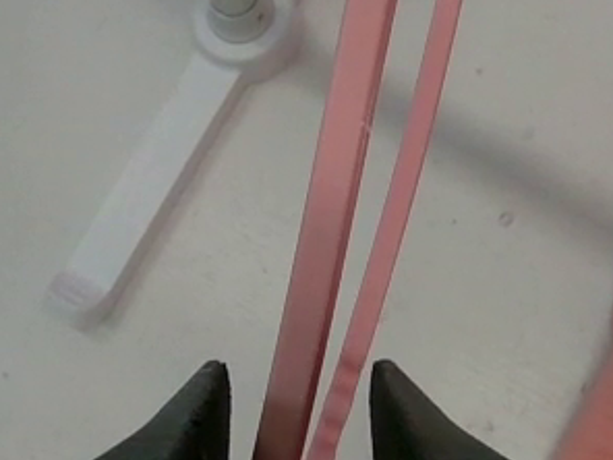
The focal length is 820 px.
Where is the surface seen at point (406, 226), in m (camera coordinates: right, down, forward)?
(0.052, -0.001, 0.427)

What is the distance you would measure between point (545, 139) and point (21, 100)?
29.8cm

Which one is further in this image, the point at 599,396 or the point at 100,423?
the point at 100,423

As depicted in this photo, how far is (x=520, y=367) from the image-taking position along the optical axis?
0.401 metres

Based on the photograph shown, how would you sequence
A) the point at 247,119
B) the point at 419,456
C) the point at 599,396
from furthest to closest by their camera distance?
the point at 247,119
the point at 599,396
the point at 419,456

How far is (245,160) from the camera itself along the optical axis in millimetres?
450

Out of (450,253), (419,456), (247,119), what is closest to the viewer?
(419,456)

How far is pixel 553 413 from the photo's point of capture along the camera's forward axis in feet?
1.290

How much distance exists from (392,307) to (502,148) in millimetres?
102

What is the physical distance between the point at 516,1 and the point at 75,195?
10.50 inches

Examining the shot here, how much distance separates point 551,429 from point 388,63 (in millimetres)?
210

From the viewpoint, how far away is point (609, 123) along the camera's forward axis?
1.390ft

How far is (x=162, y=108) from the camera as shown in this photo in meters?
0.443

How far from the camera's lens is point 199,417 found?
0.372 feet

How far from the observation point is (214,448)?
0.386 ft

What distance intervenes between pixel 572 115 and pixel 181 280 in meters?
0.225

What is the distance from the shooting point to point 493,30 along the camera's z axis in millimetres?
446

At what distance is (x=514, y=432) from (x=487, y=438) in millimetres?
13

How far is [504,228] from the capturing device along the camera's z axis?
41.9 centimetres

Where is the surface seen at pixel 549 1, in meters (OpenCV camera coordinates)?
(0.132, -0.124, 0.445)

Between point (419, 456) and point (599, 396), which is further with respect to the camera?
point (599, 396)

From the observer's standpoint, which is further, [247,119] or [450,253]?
[247,119]

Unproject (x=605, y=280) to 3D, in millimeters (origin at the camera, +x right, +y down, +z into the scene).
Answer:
(149, 25, 405)
